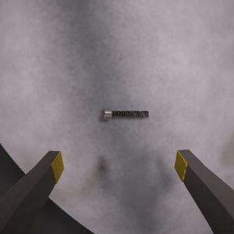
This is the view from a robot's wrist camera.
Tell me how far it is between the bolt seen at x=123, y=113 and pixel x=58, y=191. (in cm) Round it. ~22cm.
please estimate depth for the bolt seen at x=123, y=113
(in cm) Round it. ~23cm.
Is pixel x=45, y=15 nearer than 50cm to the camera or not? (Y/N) Y.
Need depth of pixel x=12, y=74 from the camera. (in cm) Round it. ~22cm.
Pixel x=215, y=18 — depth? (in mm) ~195mm.
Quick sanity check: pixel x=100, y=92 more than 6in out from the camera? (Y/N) Y.
